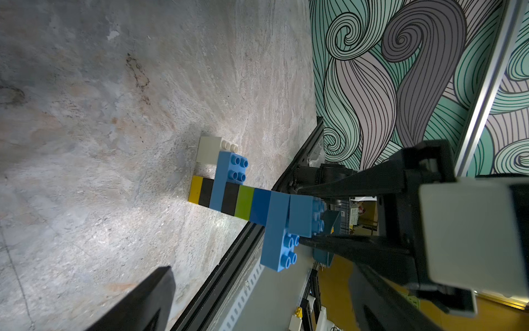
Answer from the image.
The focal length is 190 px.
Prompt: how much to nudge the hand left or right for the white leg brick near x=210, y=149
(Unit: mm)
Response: Roughly 64mm to the left.

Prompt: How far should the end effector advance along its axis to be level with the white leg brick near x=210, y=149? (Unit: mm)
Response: Around 157mm forward.

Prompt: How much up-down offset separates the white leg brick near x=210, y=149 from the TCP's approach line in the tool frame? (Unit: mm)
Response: Should be 2mm up.

